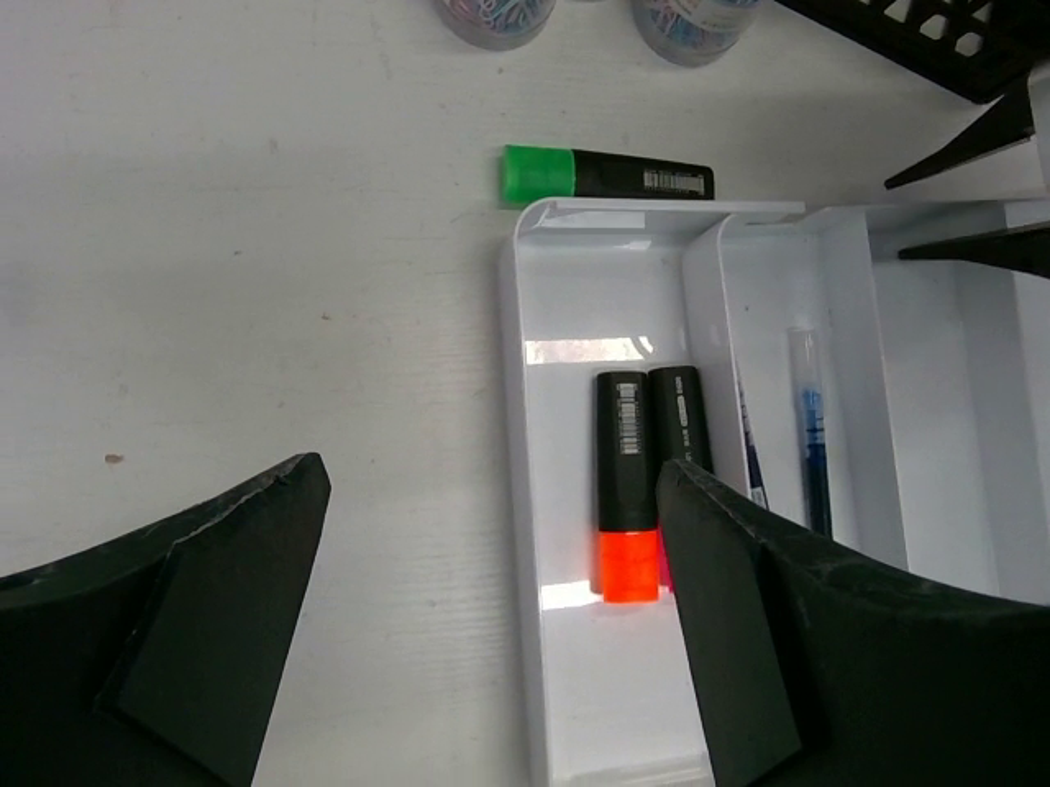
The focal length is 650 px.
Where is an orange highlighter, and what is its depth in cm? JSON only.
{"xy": [629, 540], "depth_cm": 28.9}
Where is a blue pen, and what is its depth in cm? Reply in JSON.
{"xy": [804, 345], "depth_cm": 32.8}
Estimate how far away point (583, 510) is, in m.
0.302
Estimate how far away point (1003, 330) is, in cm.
32.5
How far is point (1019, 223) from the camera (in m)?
0.327
